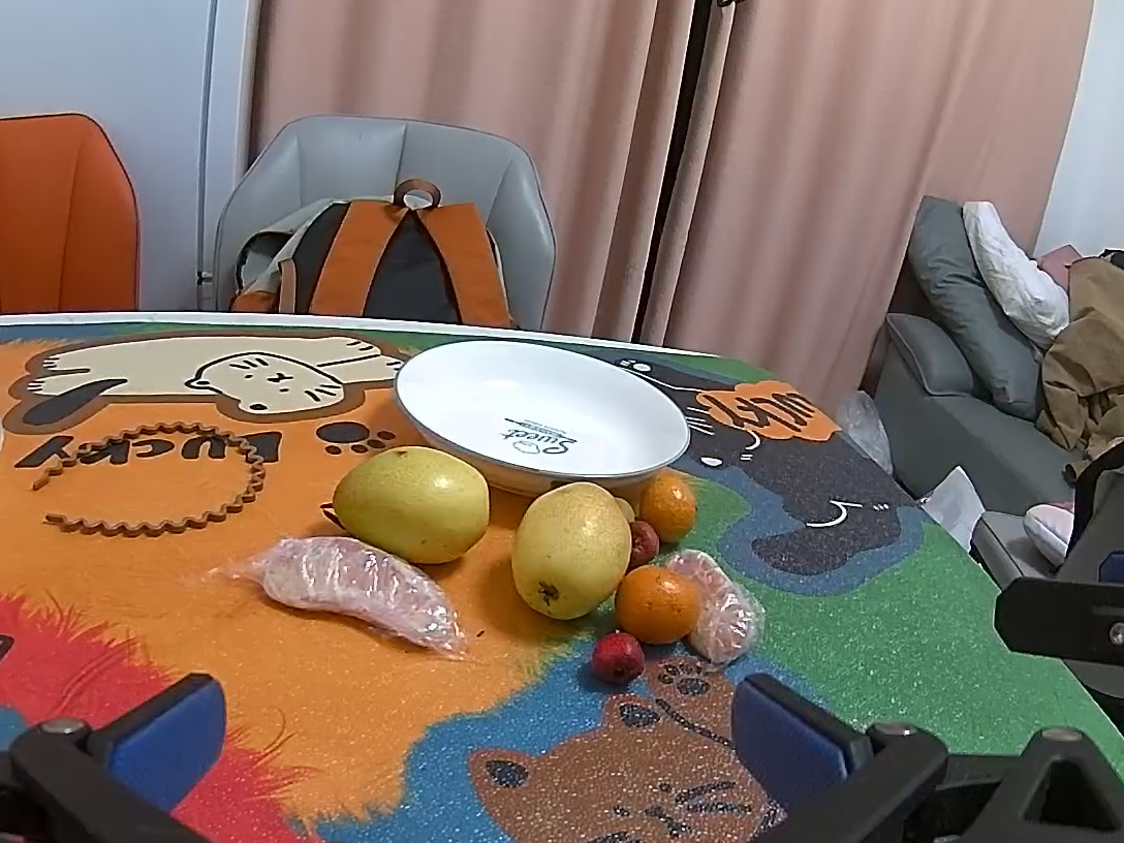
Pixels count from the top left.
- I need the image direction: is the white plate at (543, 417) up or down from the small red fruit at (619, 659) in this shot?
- up
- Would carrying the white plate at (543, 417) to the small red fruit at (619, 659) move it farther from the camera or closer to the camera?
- closer
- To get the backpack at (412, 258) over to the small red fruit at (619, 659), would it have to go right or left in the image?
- right
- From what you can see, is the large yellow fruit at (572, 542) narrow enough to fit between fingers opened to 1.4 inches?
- no
